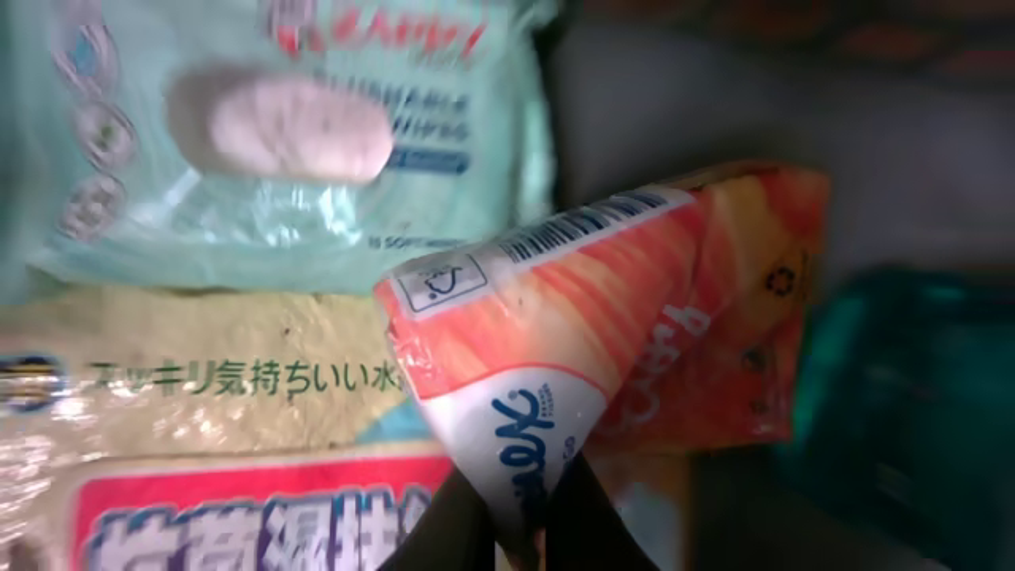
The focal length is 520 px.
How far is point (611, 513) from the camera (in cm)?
6.8
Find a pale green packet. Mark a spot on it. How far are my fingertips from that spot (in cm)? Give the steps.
Where the fingertips would meet: at (505, 468), depth ≈ 9.5 cm
Pale green packet: at (149, 221), depth ≈ 10.5 cm
Ahead = object depth - fingertip depth = 10.5 - 9.5 = 1.0 cm
Right of the fingertips ≈ -7.4 cm
Down from the fingertips ≈ -4.7 cm
Total distance = √(ahead² + right² + down²) = √(1.0² + (-7.4)² + (-4.7)²) = 8.8 cm
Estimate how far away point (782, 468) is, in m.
0.16
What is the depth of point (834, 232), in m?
0.16
